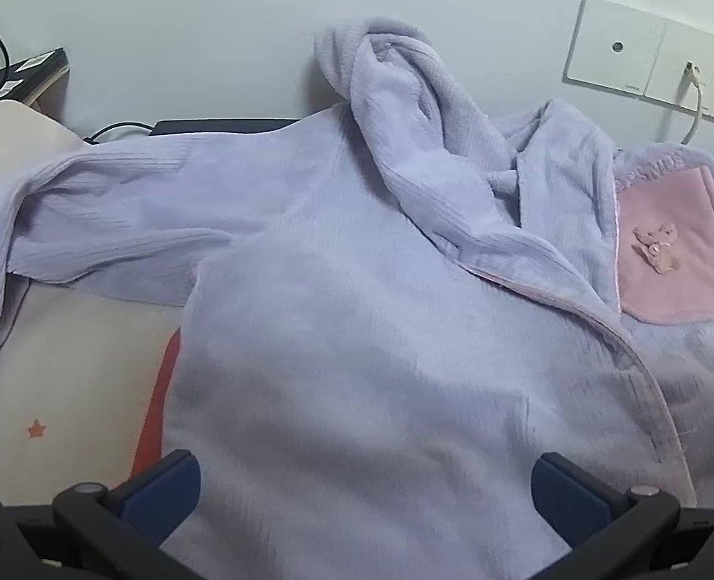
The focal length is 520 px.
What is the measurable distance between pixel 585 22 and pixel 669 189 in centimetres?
17.8

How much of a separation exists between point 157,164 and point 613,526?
1.220ft

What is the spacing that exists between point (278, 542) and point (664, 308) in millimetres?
258

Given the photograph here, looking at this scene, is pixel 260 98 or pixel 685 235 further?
pixel 260 98

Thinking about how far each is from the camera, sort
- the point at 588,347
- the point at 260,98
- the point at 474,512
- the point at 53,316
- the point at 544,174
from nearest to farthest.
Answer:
the point at 474,512
the point at 588,347
the point at 53,316
the point at 544,174
the point at 260,98

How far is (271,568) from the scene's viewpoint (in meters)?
0.201

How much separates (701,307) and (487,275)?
142 mm

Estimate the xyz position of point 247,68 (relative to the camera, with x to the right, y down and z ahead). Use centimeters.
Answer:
(-10.2, -20.8, 44.5)

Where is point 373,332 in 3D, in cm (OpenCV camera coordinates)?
(0.9, 2.3, 27.8)

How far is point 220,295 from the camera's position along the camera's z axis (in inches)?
11.34

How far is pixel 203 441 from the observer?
0.789ft

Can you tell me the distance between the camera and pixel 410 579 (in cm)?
19.9

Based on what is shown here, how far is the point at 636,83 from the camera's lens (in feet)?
1.346

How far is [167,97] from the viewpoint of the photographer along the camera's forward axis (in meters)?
0.467

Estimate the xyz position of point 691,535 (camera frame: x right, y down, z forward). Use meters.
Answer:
(0.061, 0.043, 0.071)

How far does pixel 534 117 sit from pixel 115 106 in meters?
0.408

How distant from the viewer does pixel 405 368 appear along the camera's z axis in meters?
0.263

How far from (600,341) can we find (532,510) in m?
0.099

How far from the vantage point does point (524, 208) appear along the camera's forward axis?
1.140 ft

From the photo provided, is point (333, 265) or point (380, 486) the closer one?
point (380, 486)

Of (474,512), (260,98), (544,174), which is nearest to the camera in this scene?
(474,512)

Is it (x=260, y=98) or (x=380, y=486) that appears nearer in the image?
(x=380, y=486)

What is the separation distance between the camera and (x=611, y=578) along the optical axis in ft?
0.200
